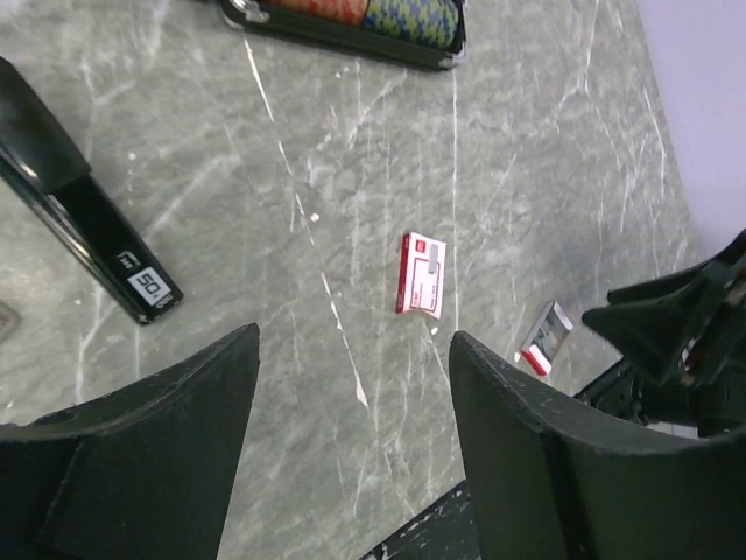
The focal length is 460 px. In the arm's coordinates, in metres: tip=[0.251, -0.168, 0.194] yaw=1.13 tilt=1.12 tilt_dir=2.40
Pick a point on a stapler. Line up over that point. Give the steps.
Stapler: at (42, 166)
Spot straight below the gripper: (219, 344)
Error right in the picture: about -0.099 m
Error up in the picture: about 0.077 m
Picture right, in the arm's axes = (cos(yaw), sin(yaw)) = (cos(1.13), sin(1.13)) = (0.427, 0.904)
Picture up, in the arm's axes = (-sin(yaw), cos(yaw)) = (-0.904, 0.427)
Move = error right * picture right + error up * picture up = -0.099 * (0.427, 0.904) + 0.077 * (-0.904, 0.427) = (-0.112, -0.057) m
New position = tip + move = (0.251, -0.168) + (-0.112, -0.057) = (0.139, -0.225) m
Distance to move = sqrt((-0.112)^2 + (-0.057)^2) = 0.126 m
Lined up to begin with (within 0.02 m)? 0.126 >= 0.02, so no
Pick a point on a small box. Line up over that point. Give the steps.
Small box: at (423, 253)
Spot straight below the gripper: (219, 344)
Error right in the picture: about 0.160 m
Error up in the picture: about 0.079 m
Picture right, in the arm's axes = (cos(yaw), sin(yaw)) = (cos(1.13), sin(1.13)) = (0.427, 0.904)
Picture up, in the arm's axes = (-sin(yaw), cos(yaw)) = (-0.904, 0.427)
Move = error right * picture right + error up * picture up = 0.160 * (0.427, 0.904) + 0.079 * (-0.904, 0.427) = (-0.003, 0.178) m
New position = tip + move = (0.251, -0.168) + (-0.003, 0.178) = (0.248, 0.010) m
Distance to move = sqrt((-0.003)^2 + 0.178^2) = 0.178 m
Lined up to begin with (within 0.02 m)? 0.178 >= 0.02, so no
